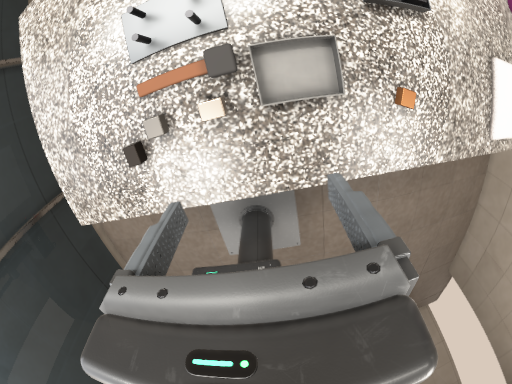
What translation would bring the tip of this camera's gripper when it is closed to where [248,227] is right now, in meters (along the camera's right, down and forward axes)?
(-0.034, 0.166, 0.854)

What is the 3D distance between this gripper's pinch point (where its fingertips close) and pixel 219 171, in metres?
0.28

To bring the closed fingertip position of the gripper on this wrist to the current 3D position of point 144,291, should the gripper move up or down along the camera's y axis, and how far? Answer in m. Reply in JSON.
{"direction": "down", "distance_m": 0.032}

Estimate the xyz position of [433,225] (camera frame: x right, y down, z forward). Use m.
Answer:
(1.797, 0.339, 1.589)

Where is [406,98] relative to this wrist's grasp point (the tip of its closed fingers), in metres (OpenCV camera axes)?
(0.296, -0.188, 0.156)

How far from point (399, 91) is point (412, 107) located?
42 mm

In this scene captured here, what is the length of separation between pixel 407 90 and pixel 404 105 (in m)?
0.03

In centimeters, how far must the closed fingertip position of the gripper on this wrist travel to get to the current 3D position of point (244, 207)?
98.8

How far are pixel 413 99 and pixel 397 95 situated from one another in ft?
0.12

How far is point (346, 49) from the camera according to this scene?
300 millimetres

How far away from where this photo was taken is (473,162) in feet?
4.06

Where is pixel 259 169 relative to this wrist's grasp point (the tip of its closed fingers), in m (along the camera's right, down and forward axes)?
(0.009, -0.051, 0.268)

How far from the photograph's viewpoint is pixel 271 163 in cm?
41.6

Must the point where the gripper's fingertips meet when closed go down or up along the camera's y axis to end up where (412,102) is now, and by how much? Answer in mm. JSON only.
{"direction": "up", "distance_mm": 184}

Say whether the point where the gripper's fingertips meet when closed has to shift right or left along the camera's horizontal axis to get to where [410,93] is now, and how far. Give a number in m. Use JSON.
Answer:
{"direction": "right", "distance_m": 0.305}

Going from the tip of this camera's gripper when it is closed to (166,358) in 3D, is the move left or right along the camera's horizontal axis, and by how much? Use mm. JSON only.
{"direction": "left", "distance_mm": 22}

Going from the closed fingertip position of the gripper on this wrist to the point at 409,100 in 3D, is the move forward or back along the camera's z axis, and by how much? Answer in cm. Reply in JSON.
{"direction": "forward", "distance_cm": 15.7}

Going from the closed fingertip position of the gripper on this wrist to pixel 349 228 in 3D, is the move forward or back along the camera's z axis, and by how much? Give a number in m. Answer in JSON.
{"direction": "back", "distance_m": 0.047}

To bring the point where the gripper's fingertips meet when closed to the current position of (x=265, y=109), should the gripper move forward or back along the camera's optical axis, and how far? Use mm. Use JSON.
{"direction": "forward", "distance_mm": 210}

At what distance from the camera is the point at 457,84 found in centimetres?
29.4
